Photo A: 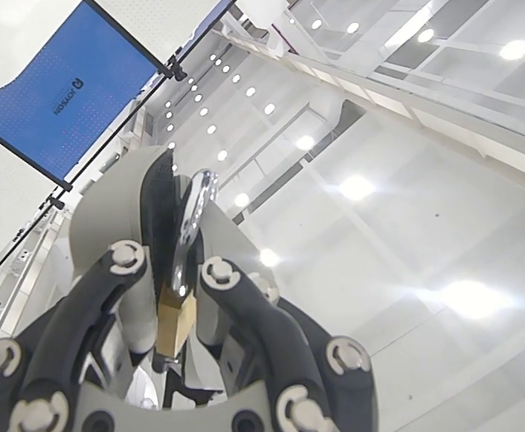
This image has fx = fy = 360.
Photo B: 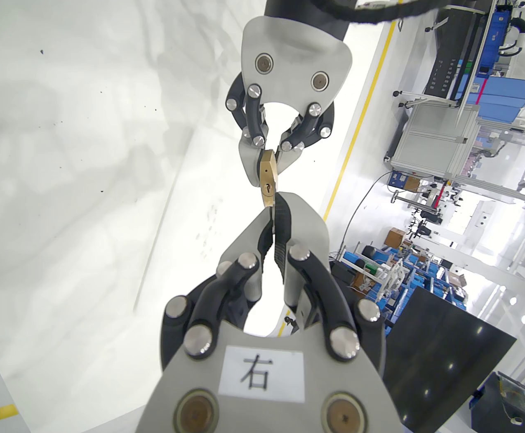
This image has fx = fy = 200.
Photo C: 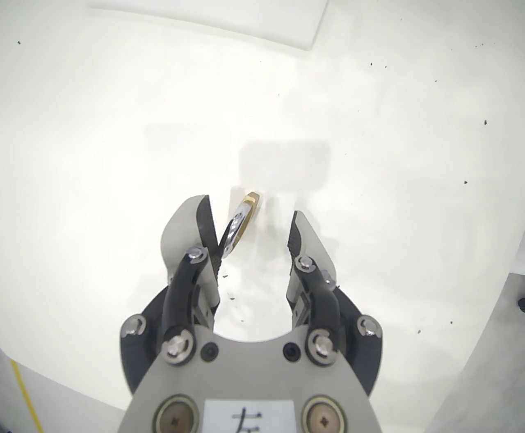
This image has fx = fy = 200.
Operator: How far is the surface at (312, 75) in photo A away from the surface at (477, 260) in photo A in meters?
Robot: 6.78 m
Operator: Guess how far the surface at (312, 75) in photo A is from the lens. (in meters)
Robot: 11.15 m
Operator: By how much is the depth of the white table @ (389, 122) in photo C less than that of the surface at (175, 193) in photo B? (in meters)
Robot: 0.12 m
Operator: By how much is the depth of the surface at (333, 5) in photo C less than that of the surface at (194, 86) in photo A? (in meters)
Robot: 12.84 m
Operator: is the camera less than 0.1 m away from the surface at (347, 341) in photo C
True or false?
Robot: True
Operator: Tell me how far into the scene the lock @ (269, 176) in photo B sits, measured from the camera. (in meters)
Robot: 0.18 m
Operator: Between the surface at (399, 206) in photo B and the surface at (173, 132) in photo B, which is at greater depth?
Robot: The surface at (399, 206) in photo B
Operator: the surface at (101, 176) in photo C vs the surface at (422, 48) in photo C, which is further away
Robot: The surface at (101, 176) in photo C
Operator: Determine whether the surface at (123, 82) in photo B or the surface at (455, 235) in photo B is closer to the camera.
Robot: The surface at (123, 82) in photo B
